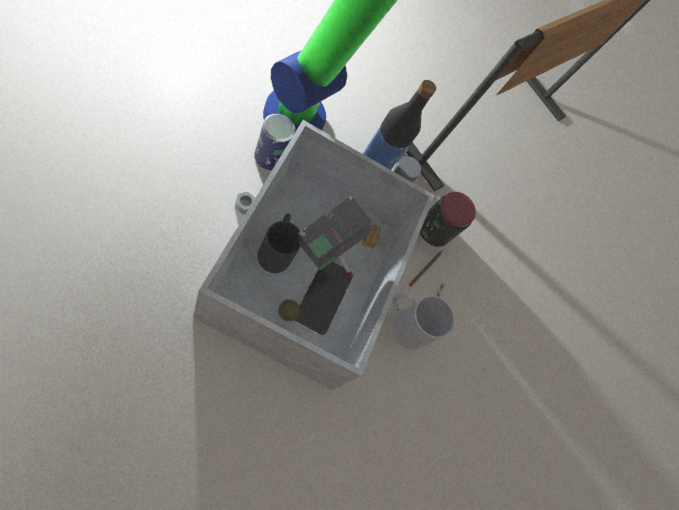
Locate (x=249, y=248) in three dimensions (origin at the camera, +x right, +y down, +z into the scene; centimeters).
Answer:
(-18.3, -1.3, 108.0)

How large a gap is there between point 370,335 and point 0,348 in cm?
62.2

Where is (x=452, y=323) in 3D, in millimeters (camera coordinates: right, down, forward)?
(222, 134, 1035)

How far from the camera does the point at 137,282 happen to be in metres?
0.99

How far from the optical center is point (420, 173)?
1288mm

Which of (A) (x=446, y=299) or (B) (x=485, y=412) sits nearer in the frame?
(B) (x=485, y=412)

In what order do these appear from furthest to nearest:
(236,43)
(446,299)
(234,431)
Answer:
(236,43), (446,299), (234,431)

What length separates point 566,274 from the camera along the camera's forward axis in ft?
4.30

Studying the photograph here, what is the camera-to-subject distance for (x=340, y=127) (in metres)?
1.26

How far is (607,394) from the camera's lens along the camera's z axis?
1.22 metres

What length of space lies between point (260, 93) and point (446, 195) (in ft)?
1.61

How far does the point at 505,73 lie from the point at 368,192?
374 mm

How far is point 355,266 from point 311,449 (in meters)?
0.38

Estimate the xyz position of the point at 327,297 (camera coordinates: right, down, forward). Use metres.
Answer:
(-0.025, 0.086, 1.084)

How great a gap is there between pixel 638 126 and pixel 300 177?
1.11 m

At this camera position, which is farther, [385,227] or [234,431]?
[385,227]

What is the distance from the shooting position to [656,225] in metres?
1.47

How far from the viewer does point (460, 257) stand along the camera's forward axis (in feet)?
4.04

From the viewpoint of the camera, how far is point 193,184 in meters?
1.10

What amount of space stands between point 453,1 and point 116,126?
1.04 meters

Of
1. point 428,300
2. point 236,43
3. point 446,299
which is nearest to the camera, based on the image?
point 428,300

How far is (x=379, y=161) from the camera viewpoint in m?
1.16
